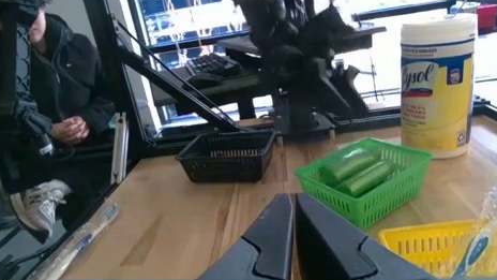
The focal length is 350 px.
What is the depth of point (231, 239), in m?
0.439
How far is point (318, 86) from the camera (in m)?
0.446
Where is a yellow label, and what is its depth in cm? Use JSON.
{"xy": [437, 82], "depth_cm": 50.3}
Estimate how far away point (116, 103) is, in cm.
70.4
